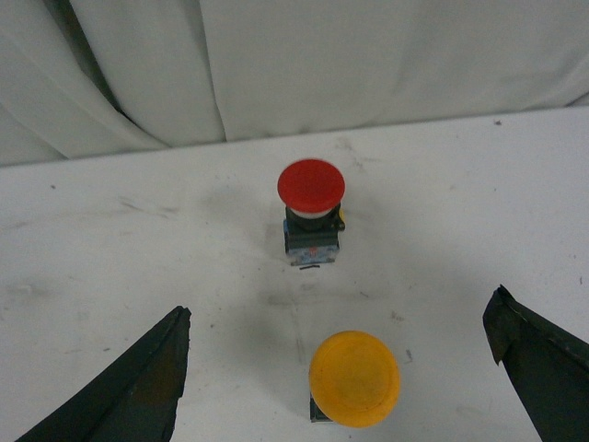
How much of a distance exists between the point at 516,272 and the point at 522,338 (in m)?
0.195

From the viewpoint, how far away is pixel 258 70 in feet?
0.827

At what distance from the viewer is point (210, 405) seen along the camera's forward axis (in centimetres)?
21.5

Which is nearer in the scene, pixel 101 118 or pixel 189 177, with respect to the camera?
pixel 101 118

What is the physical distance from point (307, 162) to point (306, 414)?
0.480 feet

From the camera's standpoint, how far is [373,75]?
0.894ft

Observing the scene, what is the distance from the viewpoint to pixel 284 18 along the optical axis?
0.723ft

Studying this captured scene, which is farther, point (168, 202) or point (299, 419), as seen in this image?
point (168, 202)

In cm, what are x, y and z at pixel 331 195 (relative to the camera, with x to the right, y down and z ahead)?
(2.0, -1.7, 20.3)

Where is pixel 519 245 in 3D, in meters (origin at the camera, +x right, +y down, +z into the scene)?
(0.164, 0.015, 0.266)

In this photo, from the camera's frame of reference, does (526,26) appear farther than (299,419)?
Yes

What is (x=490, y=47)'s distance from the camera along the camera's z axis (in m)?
0.262

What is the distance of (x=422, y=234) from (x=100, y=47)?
248 millimetres

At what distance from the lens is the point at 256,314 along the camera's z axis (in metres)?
0.244

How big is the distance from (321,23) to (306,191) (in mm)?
111

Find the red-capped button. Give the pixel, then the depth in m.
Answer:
(311, 184), 0.207 m

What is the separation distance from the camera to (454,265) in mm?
259

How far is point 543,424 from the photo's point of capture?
0.083 meters
